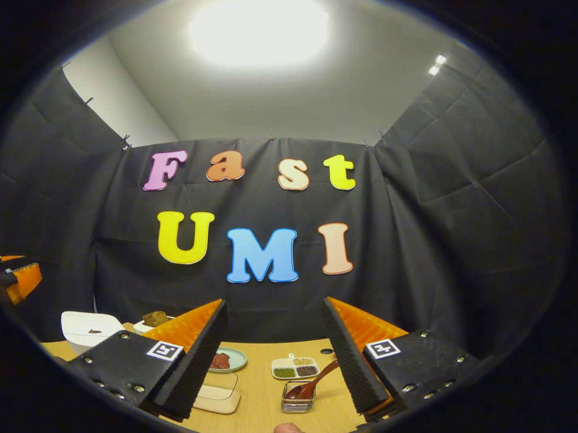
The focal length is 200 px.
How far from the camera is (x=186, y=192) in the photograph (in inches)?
39.35

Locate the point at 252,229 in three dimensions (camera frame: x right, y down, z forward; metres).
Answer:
(-0.189, 0.077, 0.998)

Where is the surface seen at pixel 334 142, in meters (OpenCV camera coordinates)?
(0.338, -0.605, 1.299)

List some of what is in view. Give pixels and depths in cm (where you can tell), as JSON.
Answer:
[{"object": "chopstick holder", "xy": [297, 398]}, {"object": "round plate", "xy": [235, 359], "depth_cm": 51.2}, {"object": "wooden spoon", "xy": [315, 379]}, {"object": "counter", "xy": [260, 391]}, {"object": "clear container", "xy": [218, 392]}]

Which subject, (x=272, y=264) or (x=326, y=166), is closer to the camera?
(x=272, y=264)

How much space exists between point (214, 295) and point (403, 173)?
51.64 inches

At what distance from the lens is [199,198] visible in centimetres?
100.8

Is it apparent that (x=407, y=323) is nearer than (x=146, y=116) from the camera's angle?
Yes

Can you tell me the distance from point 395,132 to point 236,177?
1.136 metres

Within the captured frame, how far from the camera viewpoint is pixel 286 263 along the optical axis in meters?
0.958

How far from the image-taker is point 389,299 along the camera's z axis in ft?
2.761

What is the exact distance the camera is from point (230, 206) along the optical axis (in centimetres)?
101.9

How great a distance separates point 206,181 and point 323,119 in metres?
1.915

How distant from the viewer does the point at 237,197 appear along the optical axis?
1.044 meters

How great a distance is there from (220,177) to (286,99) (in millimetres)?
1634

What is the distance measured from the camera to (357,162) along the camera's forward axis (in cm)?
125.7

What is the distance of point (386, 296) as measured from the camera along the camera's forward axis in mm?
858

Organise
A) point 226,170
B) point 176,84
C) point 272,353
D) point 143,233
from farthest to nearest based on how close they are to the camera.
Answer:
point 176,84 → point 226,170 → point 143,233 → point 272,353
